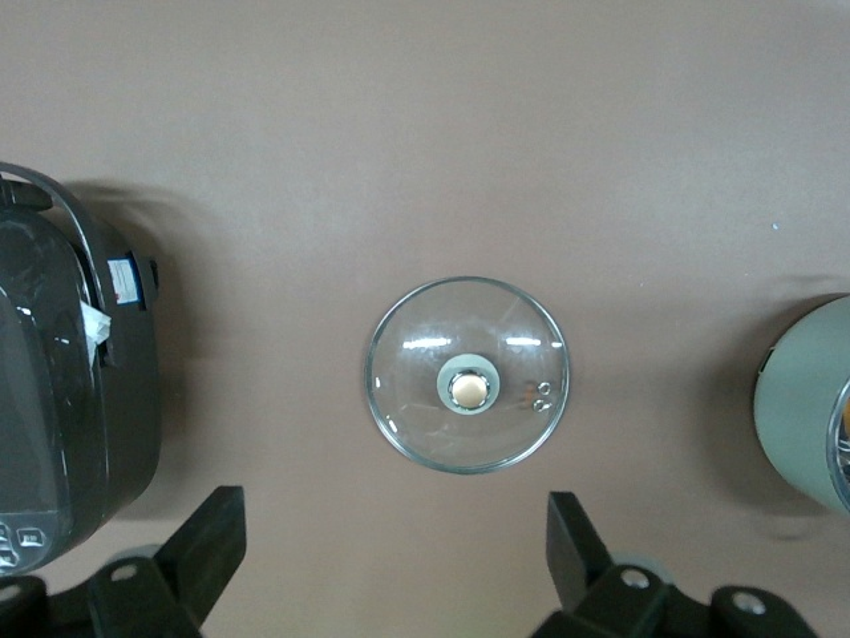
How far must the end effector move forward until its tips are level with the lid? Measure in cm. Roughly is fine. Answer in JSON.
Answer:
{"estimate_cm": 39}
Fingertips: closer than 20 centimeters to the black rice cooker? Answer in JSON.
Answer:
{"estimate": false}
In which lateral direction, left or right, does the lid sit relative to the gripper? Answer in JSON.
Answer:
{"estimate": "right"}
